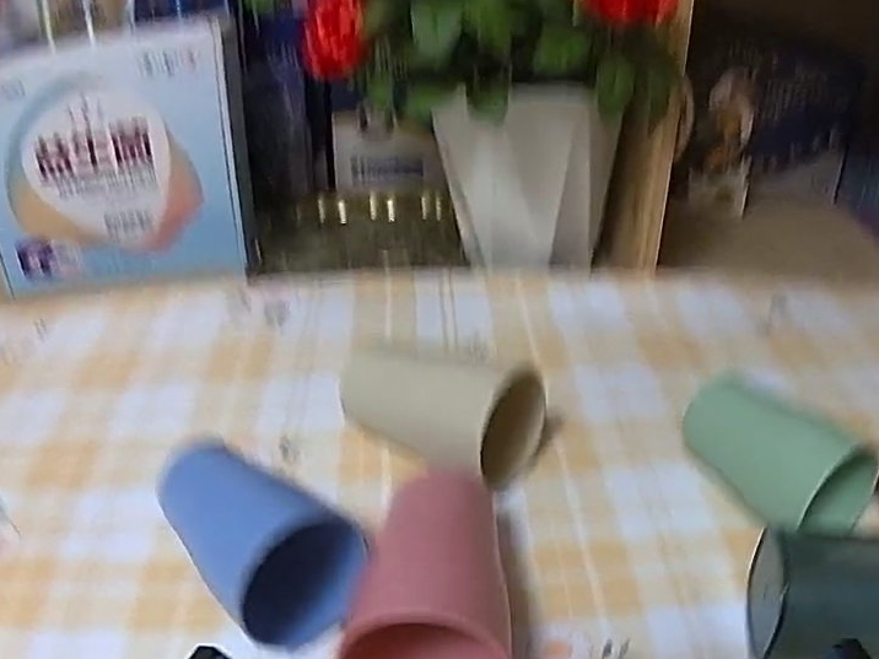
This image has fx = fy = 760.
Query: If the green cup at (797, 471) should be pushed toward the blue cup at (306, 555), do the fingers go on its left or right side in the camera image?
Result: right
Query: A caption banner slides in from one edge of the photo. From which edge, bottom or top, must it come to cover the pink cup at (442, 544) before the beige cup at (456, 411)?
Result: bottom
Query: If you convert top-origin pixel y to y-up coordinates using y' = height - y, which has the larger y', the blue cup at (306, 555) or the beige cup at (456, 411)?
Result: the beige cup
Query: If the camera were pointing due south, would the beige cup at (456, 411) be east or west of the green cup at (797, 471)?
Result: east
Query: If I want a cropped picture showing the blue cup at (306, 555) without the pink cup at (442, 544), should I cut from the right or left side?
Result: right
